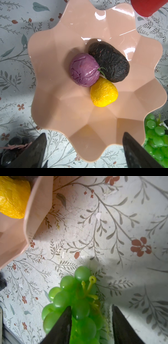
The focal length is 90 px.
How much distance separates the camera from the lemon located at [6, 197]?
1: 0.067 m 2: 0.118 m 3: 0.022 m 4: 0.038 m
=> 2
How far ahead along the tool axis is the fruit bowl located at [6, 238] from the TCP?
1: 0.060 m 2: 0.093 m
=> 2
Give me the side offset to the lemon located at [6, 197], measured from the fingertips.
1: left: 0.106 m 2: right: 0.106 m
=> 1
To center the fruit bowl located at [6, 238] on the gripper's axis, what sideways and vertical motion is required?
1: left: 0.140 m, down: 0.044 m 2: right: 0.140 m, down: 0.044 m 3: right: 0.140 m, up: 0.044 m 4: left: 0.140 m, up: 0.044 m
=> 4
